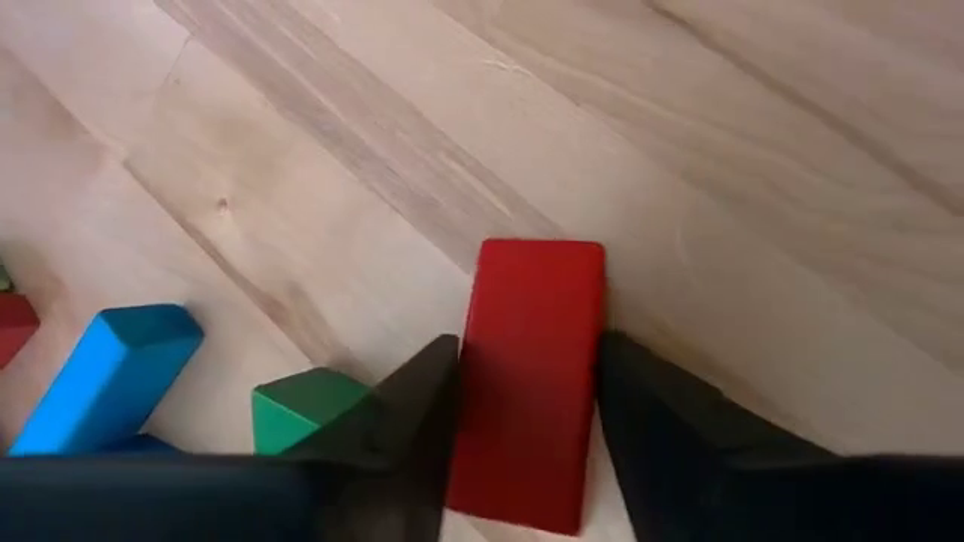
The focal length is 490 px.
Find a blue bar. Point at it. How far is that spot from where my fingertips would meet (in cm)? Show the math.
Where the fingertips would meet: pixel (531, 361), depth ~ 11.0 cm
Blue bar: pixel (106, 377), depth ~ 11.2 cm
Forward = object depth - fingertip depth = 11.2 - 11.0 = 0.2 cm
Right of the fingertips ~ -9.8 cm
Down from the fingertips ~ 0.4 cm
Straight-line distance = sqrt(forward**2 + right**2 + down**2) = sqrt(0.2**2 + (-9.8)**2 + 0.4**2) = 9.8 cm
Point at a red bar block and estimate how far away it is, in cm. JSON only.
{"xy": [527, 377], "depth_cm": 8.9}
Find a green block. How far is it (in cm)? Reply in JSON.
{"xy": [309, 410], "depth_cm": 9.4}
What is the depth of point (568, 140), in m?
0.096
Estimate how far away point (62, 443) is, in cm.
11.7
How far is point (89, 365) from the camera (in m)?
0.113
